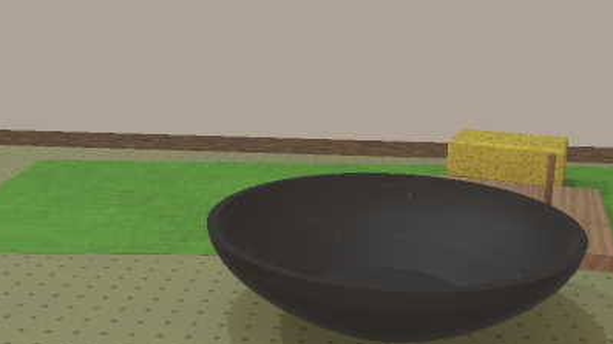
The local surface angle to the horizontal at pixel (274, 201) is 63 degrees.
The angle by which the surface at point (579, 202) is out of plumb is 90 degrees.
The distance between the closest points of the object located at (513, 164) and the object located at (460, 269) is 16 cm.
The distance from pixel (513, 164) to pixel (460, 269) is 21 cm.
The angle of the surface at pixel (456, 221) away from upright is 45 degrees.
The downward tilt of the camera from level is 14 degrees.
